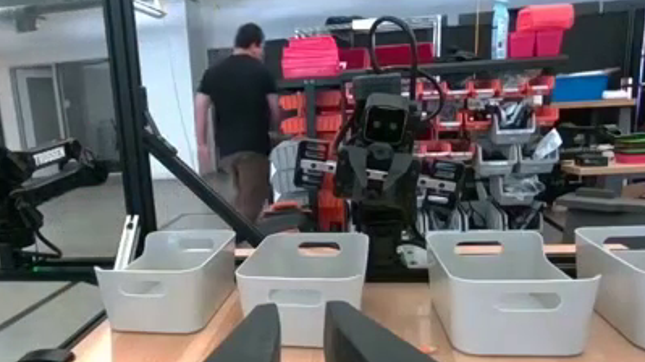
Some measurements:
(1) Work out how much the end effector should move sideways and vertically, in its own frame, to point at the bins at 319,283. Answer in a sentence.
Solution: Shift 6.2 cm right and 18.1 cm down.
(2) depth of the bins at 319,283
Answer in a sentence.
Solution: The depth is 53.9 cm.
